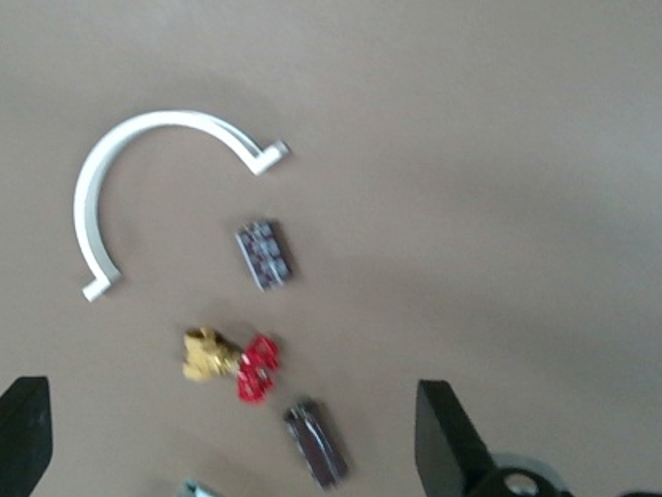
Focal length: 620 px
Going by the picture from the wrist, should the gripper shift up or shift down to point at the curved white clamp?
up
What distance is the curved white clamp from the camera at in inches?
18.1
